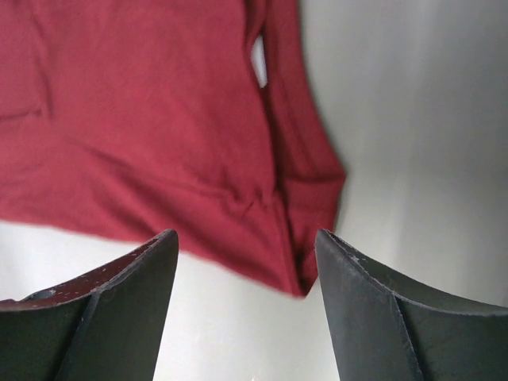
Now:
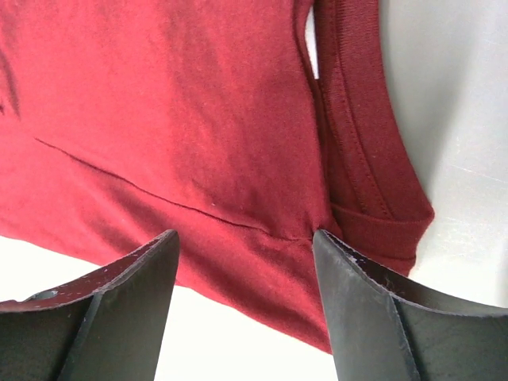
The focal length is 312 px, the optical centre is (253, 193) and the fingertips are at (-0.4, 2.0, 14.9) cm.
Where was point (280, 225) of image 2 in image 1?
[243, 193]
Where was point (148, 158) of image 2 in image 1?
[149, 147]
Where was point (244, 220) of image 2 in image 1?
[218, 190]
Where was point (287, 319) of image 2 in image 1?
[253, 269]
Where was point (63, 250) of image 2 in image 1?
[76, 227]
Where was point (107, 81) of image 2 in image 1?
[122, 90]
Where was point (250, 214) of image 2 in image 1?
[222, 186]
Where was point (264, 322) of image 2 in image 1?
[235, 273]
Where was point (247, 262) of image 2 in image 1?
[221, 224]
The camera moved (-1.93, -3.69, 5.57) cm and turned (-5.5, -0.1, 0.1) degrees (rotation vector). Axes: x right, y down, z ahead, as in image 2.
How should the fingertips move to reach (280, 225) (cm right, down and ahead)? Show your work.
Same point in image 1: (243, 193)
Lens distortion: small
Corrected for the turn = (243, 193) rotated by (5.5, 0.1, -0.1) degrees = (243, 163)
Shift in y = 163 - 225 = -62 px
Pixels from centre = 163 - 193 = -30 px
Depth = (focal length * move down - pixels from centre * move ahead) / shift = (312 * (-3.69) - (-30) * 5.57) / (-62) = (-1151.28 - (-167.1)) / (-62) = -984.18 / (-62) = 15.9 cm
Right of the camera = (x - centre x) * depth / focal length = (280 - 253) * 15.9 / 312 = 1.4 cm
Down from the camera = (y - centre y) * depth / focal length = (225 - 193) * 15.9 / 312 = 1.6 cm
Offset = (right, down, depth) - fingertips = (1.4, 1.6, 15.9) - (-0.4, 2.0, 14.9) = (1.8, -0.4, 1.0) cm
Between the fingers? maybe
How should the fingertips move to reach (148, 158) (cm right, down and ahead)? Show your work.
Same point in image 1: (149, 147)
Lens distortion: small
Corrected for the turn = (149, 147) rotated by (5.5, 0.1, -0.1) degrees = (148, 116)
Shift in y = 116 - 158 = -42 px
Pixels from centre = 116 - 193 = -77 px
Depth = (focal length * move down - pixels from centre * move ahead) / shift = (312 * (-3.69) - (-77) * 5.57) / (-42) = (-1151.28 - (-428.89)) / (-42) = -722.39 / (-42) = 17.2 cm
Right of the camera = (x - centre x) * depth / focal length = (148 - 253) * 17.2 / 312 = -5.8 cm
Down from the camera = (y - centre y) * depth / focal length = (158 - 193) * 17.2 / 312 = -1.9 cm
Offset = (right, down, depth) - fingertips = (-5.8, -1.9, 17.2) - (-0.4, 2.0, 14.9) = (-5.4, -3.9, 2.3) cm
Between the fingers? no
